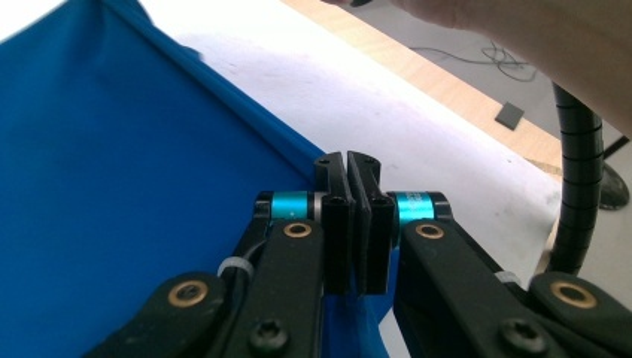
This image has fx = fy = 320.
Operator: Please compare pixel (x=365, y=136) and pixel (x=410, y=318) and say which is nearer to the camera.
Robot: pixel (x=410, y=318)
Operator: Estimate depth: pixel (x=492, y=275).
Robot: 6cm
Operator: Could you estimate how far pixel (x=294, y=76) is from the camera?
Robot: 26cm
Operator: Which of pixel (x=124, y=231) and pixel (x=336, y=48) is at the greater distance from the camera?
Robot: pixel (x=336, y=48)
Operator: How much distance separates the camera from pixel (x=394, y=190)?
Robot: 20cm
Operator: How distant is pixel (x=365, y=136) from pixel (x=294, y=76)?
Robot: 8cm
